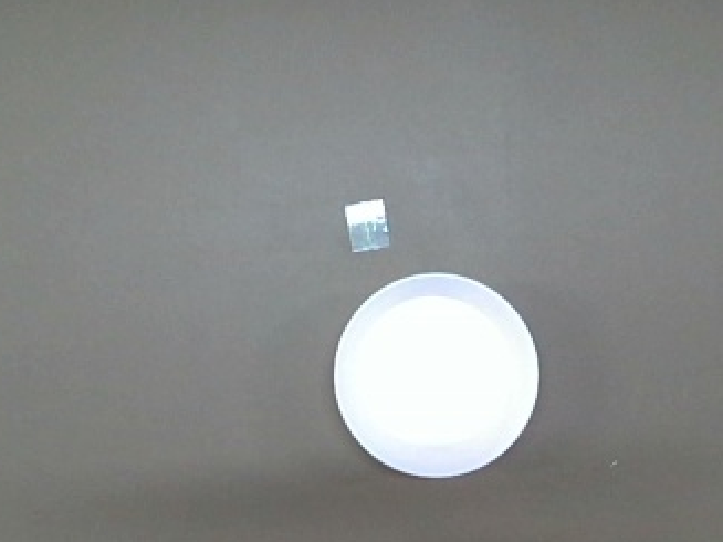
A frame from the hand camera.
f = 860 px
I'd like the distance from the camera to the point at (421, 34). [centimeters] Answer: 55.0
How far back from the lens is the point at (489, 277) in centimeters? Answer: 54.6
distance the point at (472, 359) and the point at (659, 443)
[centimeters] Answer: 13.4
Tell me the distance from the viewpoint to the point at (472, 359). [centimeters] Answer: 53.9
i need the depth for the point at (40, 175)
[centimeters] Answer: 55.3
What's the distance to the point at (659, 443) from the camera position in centimeters? Answer: 54.3
